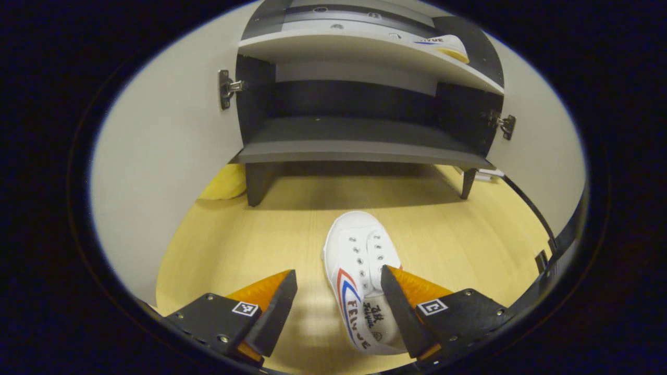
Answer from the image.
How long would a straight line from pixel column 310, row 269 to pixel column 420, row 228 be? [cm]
approximately 18.7 cm
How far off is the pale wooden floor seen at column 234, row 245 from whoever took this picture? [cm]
approximately 21.3 cm
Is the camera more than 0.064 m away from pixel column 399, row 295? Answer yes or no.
yes
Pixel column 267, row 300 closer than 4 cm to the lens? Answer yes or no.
no
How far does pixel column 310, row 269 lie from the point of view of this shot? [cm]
approximately 19.3 cm
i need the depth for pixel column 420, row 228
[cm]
approximately 24.4 cm
